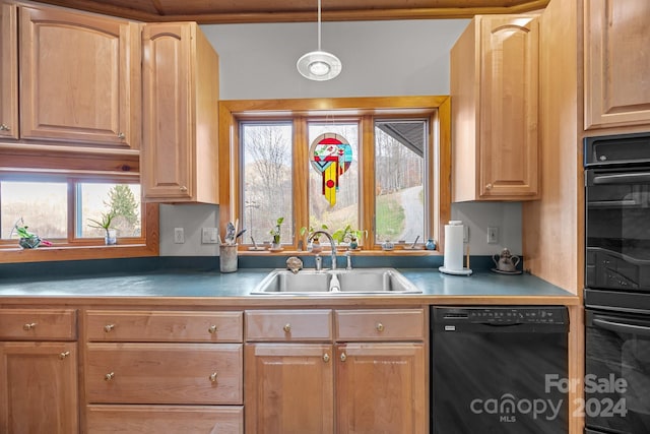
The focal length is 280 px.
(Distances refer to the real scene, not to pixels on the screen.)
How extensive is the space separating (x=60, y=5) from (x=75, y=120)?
3.12ft

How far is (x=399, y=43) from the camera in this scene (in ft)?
6.51

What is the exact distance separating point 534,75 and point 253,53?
1.79 m

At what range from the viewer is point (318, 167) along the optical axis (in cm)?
206

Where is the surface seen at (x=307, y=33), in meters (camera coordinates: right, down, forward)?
(-0.13, -1.31, 2.01)

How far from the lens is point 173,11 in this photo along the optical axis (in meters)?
1.97

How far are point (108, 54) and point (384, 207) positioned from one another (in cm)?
195

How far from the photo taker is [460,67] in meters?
1.80

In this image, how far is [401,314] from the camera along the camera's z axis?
134 cm

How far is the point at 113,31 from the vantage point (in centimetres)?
162

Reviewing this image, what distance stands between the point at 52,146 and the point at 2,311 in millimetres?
873

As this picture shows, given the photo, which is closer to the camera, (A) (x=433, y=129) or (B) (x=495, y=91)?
(B) (x=495, y=91)

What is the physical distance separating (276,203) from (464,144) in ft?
4.36

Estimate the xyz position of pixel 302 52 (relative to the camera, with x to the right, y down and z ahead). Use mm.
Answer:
(-163, -1177, 2018)

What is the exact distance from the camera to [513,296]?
1.33m

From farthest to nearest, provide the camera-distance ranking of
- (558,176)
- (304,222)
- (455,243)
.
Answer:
(304,222) → (455,243) → (558,176)

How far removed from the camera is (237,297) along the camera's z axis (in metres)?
1.35

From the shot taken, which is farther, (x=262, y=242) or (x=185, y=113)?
(x=262, y=242)

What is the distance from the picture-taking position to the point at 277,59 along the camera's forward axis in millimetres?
2014

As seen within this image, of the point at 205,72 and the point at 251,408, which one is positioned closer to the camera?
the point at 251,408

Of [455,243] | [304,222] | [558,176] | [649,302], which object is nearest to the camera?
[649,302]

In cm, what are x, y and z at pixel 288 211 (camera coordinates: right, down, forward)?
(-27, -4, 211)

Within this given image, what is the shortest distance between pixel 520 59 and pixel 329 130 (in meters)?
1.22
